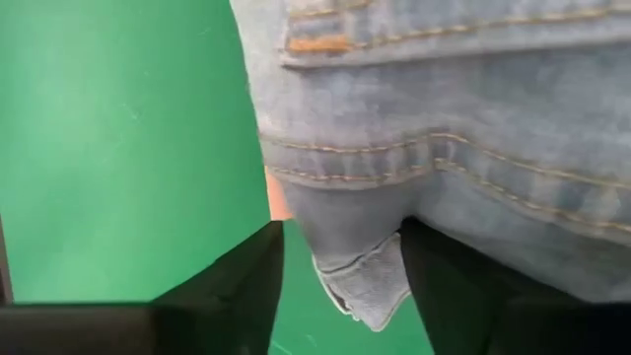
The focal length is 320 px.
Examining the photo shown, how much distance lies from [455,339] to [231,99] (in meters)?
0.14

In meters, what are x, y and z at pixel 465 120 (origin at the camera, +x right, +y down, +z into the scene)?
(0.038, -0.015, 0.080)

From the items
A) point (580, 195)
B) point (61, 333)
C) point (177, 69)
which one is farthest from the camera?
point (177, 69)

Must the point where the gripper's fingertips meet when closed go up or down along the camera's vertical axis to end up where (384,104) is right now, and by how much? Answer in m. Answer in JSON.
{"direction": "up", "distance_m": 0.038}

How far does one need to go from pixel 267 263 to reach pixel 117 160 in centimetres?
14.5

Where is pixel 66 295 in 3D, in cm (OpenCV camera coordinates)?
(-16.4, 7.6, 20.8)

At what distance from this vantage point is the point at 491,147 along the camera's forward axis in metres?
0.08

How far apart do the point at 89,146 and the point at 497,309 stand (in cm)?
20.9

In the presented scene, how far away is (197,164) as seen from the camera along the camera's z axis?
17.8 cm

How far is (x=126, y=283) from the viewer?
20.1cm

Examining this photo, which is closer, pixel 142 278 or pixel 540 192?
pixel 540 192

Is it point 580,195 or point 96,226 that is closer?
point 580,195

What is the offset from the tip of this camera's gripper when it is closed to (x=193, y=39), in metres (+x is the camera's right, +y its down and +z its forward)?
(-0.073, -0.089, 0.052)

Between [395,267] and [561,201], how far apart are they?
53mm

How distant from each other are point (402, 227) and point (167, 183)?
0.453ft

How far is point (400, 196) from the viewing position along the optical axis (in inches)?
3.68

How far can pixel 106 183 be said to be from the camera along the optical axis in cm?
18.8

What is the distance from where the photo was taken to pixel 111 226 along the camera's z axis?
0.20 metres

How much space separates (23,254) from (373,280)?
0.746 feet

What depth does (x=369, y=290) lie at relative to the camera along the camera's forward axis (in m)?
0.11

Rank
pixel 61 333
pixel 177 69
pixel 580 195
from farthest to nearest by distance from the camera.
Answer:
pixel 177 69 > pixel 580 195 > pixel 61 333

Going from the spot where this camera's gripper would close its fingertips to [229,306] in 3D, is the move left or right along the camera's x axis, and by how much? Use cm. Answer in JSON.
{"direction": "left", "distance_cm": 2.6}

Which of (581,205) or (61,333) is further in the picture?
(581,205)

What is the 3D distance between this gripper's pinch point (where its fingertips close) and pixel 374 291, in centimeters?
2.3

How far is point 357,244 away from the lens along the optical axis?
103mm

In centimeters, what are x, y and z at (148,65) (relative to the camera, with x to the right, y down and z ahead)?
(-8.8, -6.0, 16.6)

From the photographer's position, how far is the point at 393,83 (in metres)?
0.08
